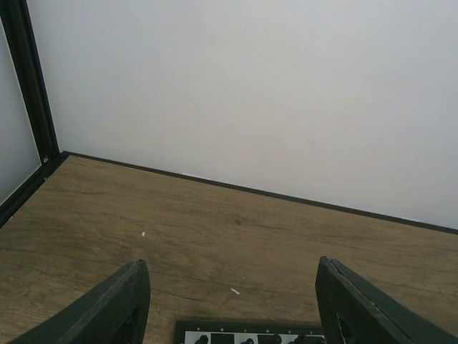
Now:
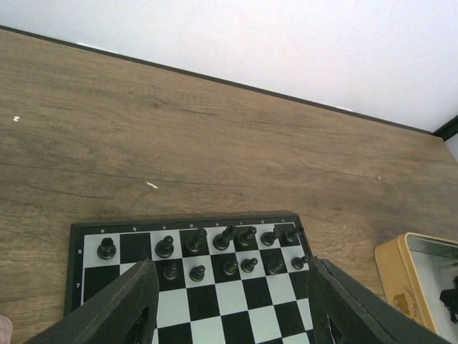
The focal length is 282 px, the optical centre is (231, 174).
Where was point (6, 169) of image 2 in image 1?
hidden
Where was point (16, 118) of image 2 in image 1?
[143, 233]
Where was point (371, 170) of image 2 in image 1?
[446, 285]
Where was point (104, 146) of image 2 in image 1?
[200, 256]
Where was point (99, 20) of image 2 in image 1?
[200, 159]
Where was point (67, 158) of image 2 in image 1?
[174, 265]
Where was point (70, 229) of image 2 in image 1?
[175, 325]
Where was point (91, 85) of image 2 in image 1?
[192, 207]
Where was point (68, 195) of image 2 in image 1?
[173, 296]
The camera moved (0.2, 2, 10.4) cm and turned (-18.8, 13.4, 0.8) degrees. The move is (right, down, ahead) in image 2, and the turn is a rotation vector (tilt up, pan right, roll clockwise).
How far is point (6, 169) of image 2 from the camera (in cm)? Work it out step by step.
Match in image 1: hidden, so can't triangulate
Estimated depth ≈ 30.2 cm
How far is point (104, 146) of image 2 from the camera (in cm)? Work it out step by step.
Match in image 1: (200, 256)
Lens distortion: small
Without the rotation = (200, 256) rotated by (18.8, -13.4, -0.8) degrees = (133, 164)
Shift in x = 133 - 104 = 29 px
Pixels from centre = 133 - 231 = -98 px
Depth = (focal length · move right - pixels from centre · move ahead) / shift = (282 · 0.2 - (-98) · 10.4) / 29 = (56.4 - (-1019.2)) / 29 = 1075.6 / 29 = 37.1 cm
